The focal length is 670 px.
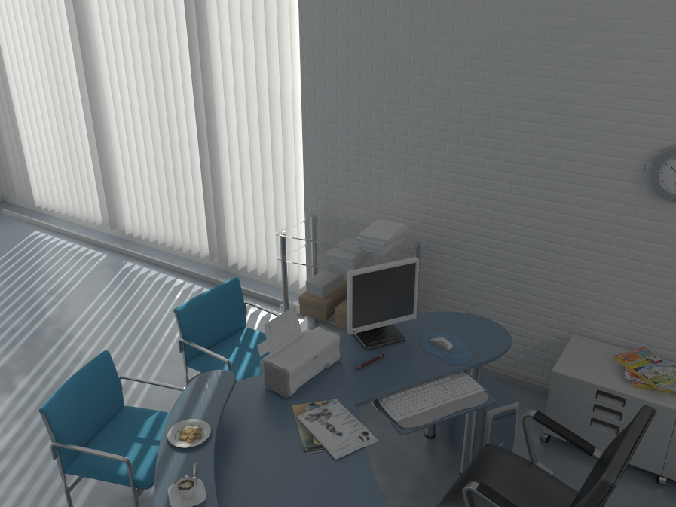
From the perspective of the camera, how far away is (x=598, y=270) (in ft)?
12.1

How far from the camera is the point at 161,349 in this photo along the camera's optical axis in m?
4.59

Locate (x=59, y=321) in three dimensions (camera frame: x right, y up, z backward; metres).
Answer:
(-2.06, -0.50, -4.94)

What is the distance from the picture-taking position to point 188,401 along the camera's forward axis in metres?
2.65

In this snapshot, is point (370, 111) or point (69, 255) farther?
point (69, 255)

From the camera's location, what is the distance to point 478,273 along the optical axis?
4.11 metres

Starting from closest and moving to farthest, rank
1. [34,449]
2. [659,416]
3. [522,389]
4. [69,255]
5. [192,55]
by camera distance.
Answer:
[659,416]
[34,449]
[522,389]
[192,55]
[69,255]

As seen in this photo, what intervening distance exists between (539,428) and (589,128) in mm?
1702

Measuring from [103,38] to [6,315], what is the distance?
224cm

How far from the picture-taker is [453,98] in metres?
3.78

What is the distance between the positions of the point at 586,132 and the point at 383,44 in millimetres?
1251

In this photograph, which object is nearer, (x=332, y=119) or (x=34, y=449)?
(x=34, y=449)

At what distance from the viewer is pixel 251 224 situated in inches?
203

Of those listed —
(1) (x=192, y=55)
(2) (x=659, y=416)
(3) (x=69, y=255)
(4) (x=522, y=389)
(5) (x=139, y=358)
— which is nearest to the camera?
(2) (x=659, y=416)

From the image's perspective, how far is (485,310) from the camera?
4178 millimetres

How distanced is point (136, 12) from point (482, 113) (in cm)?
275

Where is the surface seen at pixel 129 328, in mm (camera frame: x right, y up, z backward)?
(-1520, -543, -4852)

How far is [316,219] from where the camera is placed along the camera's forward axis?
448 centimetres

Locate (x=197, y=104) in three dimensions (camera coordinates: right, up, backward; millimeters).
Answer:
(-1040, 1101, -4937)

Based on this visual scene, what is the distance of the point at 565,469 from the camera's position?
3546 millimetres

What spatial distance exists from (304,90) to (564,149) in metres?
1.68

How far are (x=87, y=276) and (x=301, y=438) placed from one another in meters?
3.57

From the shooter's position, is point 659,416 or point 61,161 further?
point 61,161
